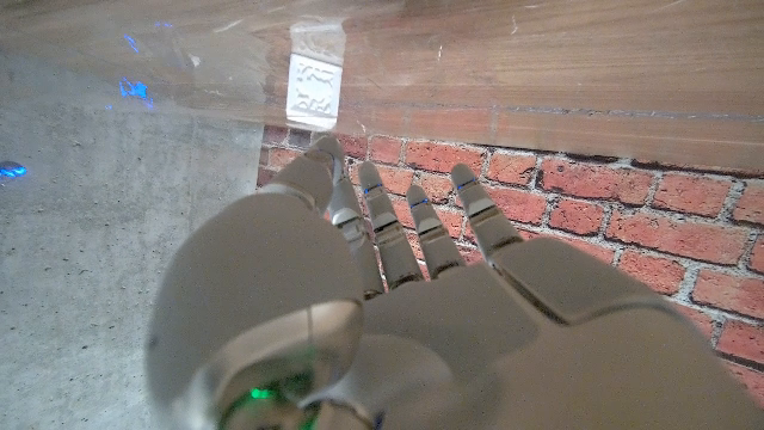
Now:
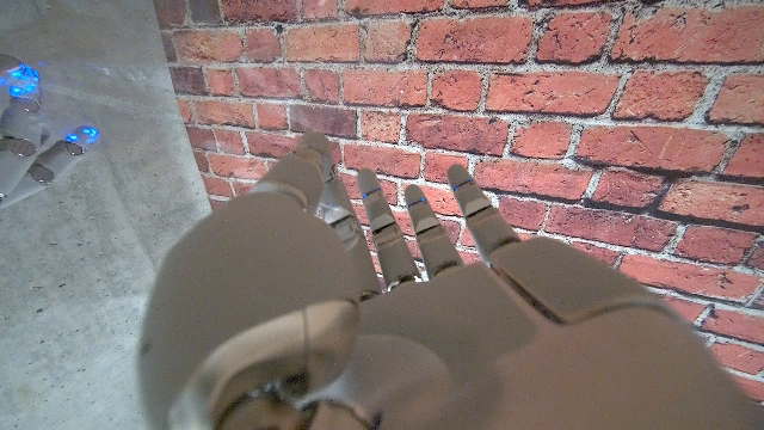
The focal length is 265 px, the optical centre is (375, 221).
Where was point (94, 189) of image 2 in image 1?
[170, 248]
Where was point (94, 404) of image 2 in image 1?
out of view
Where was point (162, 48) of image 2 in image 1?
[258, 154]
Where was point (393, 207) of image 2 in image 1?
hidden
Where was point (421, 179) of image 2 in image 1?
hidden
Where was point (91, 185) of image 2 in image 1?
[169, 244]
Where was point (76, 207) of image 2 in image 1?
[152, 260]
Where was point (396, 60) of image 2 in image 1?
[439, 202]
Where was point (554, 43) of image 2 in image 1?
[562, 217]
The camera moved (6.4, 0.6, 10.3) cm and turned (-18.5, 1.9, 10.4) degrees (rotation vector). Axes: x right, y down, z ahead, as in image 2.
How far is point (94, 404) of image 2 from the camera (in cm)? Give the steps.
Same point in image 1: out of view, so can't triangulate
Estimated depth ≈ 71.0 cm
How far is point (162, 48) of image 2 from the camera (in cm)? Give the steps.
Same point in image 1: (258, 154)
Lens distortion: small, but non-square pixels can throw off triangulation
Estimated depth ≈ 67.5 cm
